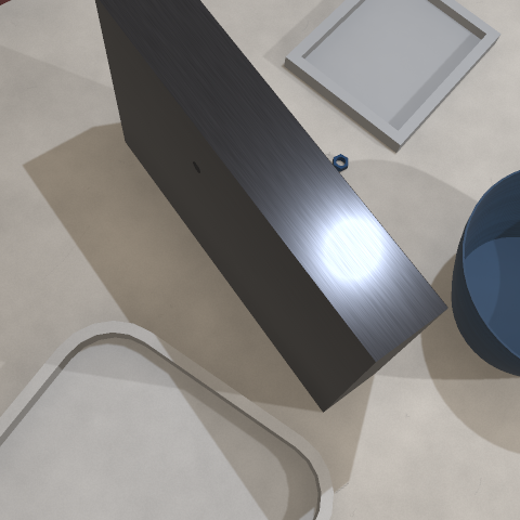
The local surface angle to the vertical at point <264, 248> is 0°.
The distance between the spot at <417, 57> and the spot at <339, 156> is 10.2 cm.
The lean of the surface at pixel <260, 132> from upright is 90°.
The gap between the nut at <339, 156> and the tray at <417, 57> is 2.8 cm.
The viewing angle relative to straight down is 21°.
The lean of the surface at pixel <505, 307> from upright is 90°.
